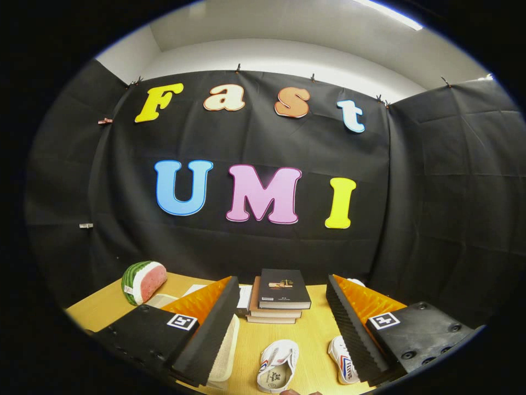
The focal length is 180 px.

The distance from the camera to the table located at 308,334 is 0.382 metres.
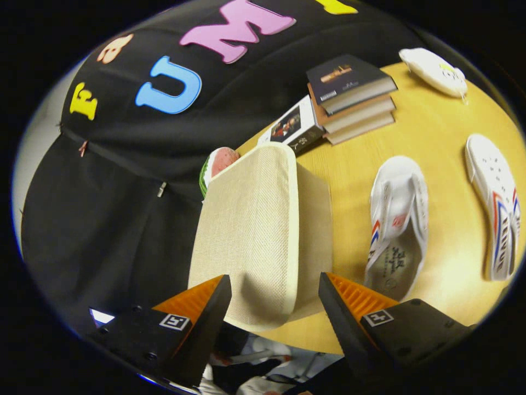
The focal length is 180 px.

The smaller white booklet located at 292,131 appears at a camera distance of 0.423 metres.
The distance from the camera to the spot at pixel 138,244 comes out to 0.873 metres.
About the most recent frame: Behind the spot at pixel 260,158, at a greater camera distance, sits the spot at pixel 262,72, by 0.299 metres.
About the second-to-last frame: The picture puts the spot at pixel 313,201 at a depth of 0.910 metres.
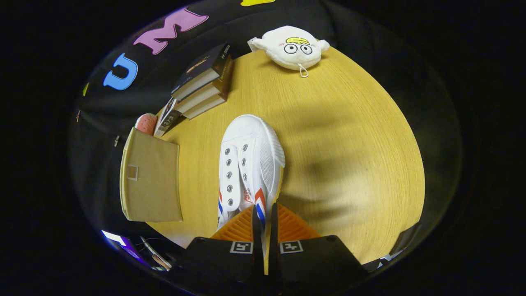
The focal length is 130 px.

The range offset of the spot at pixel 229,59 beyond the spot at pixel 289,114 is 0.111 metres.
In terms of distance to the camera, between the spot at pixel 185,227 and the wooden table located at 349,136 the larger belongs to the spot at pixel 185,227.
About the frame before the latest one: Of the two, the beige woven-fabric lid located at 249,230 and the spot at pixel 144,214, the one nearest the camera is the beige woven-fabric lid located at 249,230.
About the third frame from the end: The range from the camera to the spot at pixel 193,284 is 0.716 metres.
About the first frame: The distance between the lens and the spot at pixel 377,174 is 0.944 metres.
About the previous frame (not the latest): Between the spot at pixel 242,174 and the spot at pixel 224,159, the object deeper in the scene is the spot at pixel 224,159.
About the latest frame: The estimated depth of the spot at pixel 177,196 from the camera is 0.315 metres.
